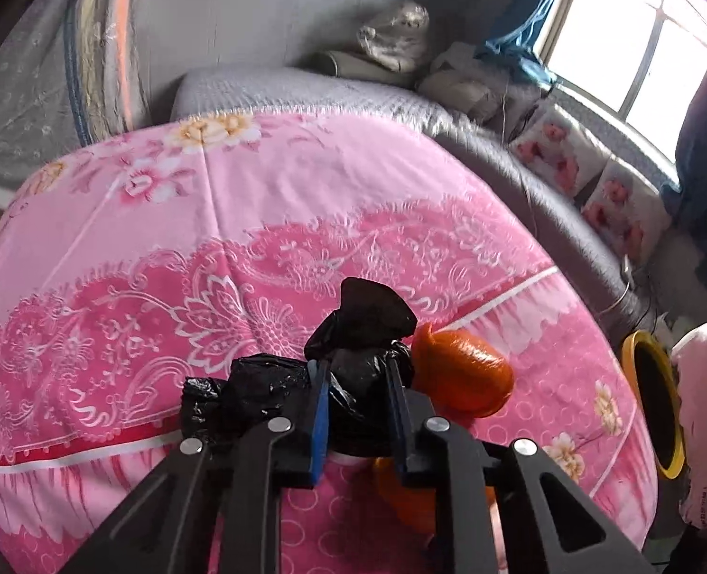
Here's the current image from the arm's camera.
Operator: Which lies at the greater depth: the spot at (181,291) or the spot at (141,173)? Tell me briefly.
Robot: The spot at (141,173) is more distant.
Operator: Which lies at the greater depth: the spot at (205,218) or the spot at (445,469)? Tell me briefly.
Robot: The spot at (205,218) is more distant.
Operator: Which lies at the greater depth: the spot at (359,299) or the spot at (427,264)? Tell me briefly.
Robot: The spot at (427,264) is more distant.
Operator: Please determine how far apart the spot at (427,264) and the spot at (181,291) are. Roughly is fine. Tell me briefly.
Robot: Somewhere around 18 cm.
